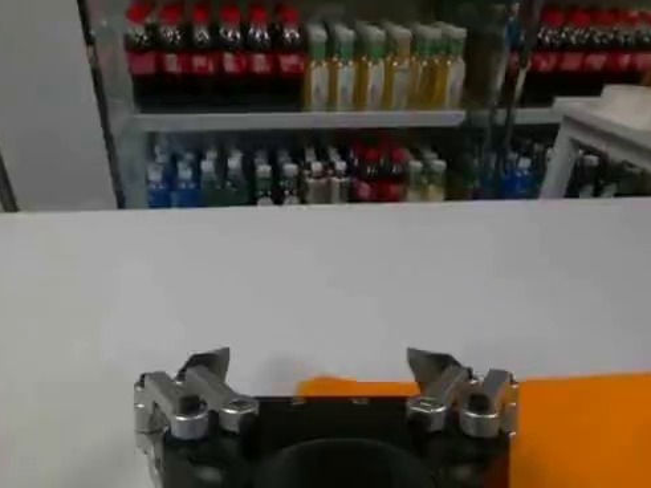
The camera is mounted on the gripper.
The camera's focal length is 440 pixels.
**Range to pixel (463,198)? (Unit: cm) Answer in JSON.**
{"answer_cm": 129}

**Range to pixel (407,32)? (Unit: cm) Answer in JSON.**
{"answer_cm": 112}

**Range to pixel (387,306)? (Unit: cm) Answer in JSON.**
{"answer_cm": 34}

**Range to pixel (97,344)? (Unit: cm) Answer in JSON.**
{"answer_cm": 28}

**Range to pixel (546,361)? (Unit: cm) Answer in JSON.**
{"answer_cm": 29}

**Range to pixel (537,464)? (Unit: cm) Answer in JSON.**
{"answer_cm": 23}

